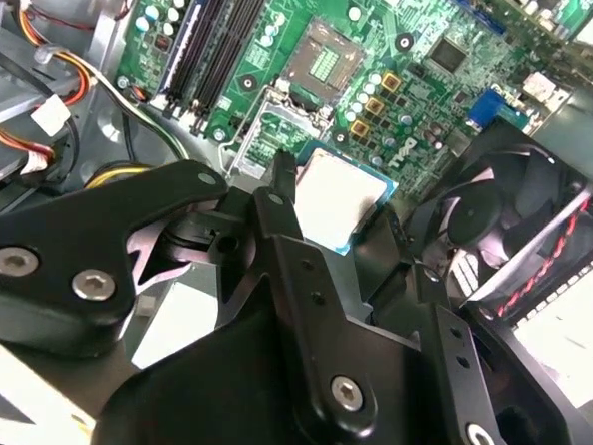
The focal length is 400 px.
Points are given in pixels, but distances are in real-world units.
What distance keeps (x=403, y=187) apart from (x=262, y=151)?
4.41 inches

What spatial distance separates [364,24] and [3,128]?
8.72 inches

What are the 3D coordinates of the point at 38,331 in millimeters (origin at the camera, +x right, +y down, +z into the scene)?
(-40, 17, 61)

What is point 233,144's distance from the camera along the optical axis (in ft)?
0.961

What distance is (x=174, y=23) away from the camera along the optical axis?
0.247 m

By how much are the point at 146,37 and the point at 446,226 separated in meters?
0.223

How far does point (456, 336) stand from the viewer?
0.096 metres

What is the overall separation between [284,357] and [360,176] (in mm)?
91

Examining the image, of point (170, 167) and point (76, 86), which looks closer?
point (170, 167)

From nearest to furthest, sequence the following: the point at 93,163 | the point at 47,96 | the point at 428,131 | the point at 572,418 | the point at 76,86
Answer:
the point at 572,418 < the point at 47,96 < the point at 76,86 < the point at 428,131 < the point at 93,163

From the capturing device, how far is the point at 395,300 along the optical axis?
0.122m

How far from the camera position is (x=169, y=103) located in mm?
265

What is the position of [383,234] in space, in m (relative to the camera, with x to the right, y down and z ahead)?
(0.032, 0.004, 0.145)

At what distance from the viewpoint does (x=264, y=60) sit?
0.263m

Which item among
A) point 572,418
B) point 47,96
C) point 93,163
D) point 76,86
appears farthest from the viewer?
point 93,163

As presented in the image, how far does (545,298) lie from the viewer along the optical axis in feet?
0.547

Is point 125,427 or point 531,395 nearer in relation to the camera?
point 125,427

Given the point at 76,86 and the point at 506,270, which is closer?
the point at 506,270

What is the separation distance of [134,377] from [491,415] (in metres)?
0.066

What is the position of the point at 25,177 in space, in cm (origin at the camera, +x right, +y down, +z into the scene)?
(-16.6, -2.7, 24.3)

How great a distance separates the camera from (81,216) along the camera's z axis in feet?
0.255

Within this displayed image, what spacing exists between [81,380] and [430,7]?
0.878ft

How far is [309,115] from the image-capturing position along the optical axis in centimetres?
27.7
